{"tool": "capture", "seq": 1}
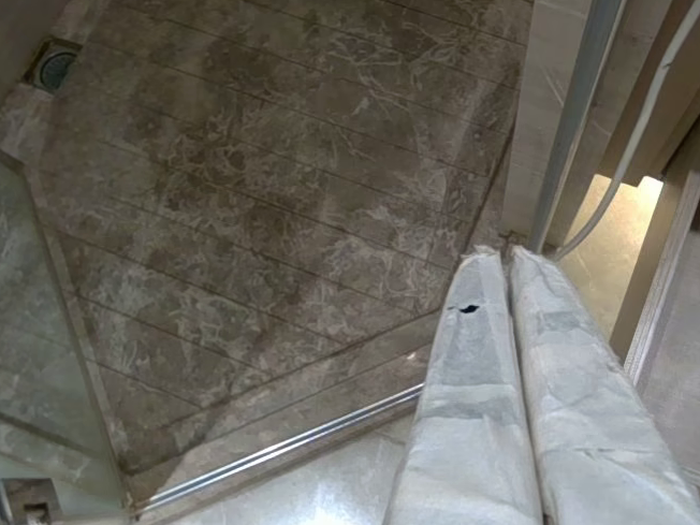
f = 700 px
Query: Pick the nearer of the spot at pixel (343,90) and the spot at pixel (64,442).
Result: the spot at pixel (64,442)
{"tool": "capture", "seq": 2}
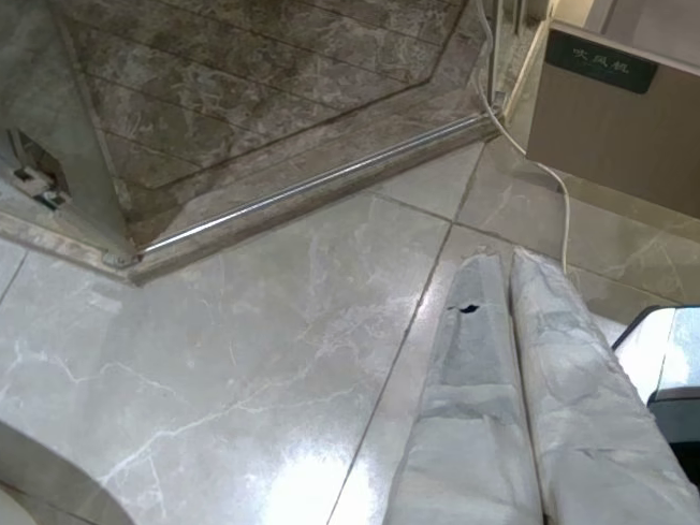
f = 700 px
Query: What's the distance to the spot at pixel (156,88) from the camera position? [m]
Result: ~1.095 meters
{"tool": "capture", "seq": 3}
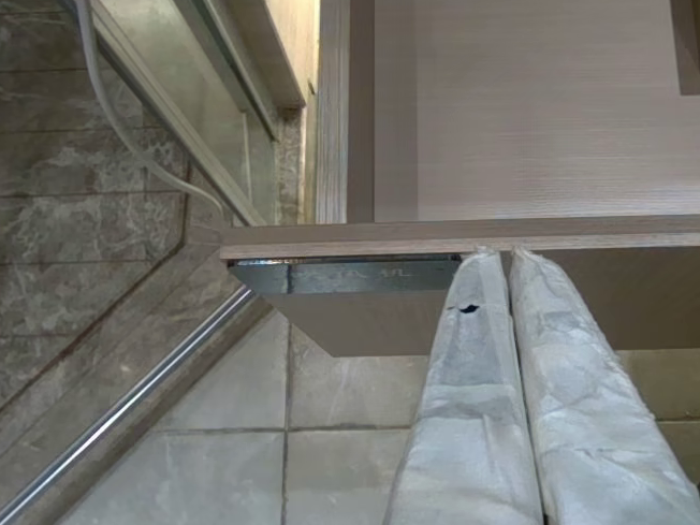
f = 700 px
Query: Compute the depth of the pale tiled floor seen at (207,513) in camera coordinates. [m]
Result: ~0.686 meters
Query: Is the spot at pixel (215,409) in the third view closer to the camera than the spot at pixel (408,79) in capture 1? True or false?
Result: true
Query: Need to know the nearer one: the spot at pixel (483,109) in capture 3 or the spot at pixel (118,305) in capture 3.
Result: the spot at pixel (483,109) in capture 3
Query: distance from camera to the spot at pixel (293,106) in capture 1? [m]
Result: ~1.107 meters
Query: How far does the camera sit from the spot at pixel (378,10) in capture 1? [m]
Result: ~1.147 meters
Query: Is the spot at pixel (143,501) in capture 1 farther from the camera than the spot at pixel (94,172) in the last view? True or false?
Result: true
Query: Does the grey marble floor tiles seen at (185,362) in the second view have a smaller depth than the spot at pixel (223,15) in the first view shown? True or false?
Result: true
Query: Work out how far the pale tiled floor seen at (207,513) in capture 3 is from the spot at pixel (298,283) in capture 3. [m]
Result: ~0.453 meters
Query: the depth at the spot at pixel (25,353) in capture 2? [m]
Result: ~1.006 meters
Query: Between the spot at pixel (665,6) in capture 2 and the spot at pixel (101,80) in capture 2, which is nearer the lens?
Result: the spot at pixel (665,6) in capture 2
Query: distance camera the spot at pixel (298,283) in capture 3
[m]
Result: ~0.316 meters
